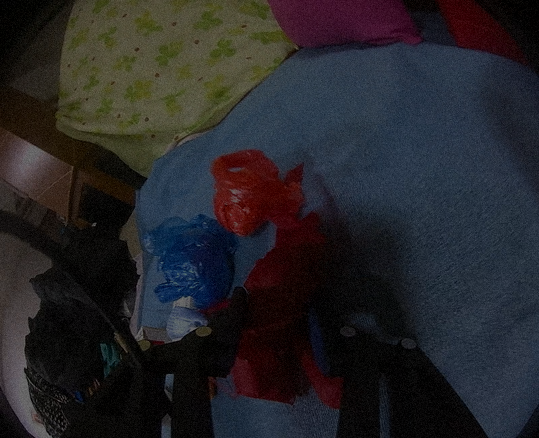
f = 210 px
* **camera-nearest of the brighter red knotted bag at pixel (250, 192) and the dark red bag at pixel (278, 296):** The dark red bag.
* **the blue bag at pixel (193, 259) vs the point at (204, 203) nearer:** The blue bag at pixel (193, 259).
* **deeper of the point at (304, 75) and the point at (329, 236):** The point at (304, 75).
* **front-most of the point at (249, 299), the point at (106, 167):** The point at (249, 299).
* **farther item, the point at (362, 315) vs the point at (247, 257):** The point at (247, 257).
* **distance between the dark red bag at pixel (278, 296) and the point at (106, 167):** 41.4 inches.
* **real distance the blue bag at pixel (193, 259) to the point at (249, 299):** 3.0 inches.
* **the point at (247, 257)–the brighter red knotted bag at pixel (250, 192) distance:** 2.6 inches.
